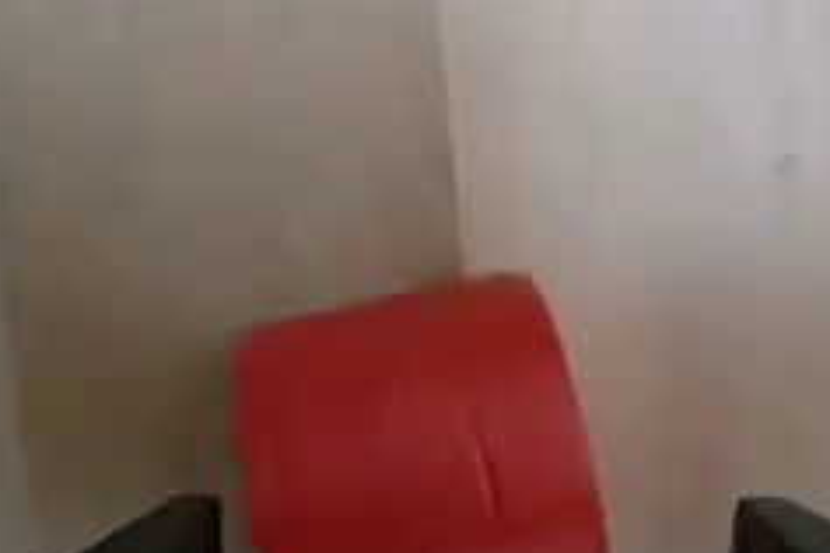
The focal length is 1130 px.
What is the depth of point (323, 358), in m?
0.100
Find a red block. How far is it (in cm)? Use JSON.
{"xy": [415, 446], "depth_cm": 9.5}
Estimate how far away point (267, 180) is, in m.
0.109
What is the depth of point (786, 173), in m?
0.110
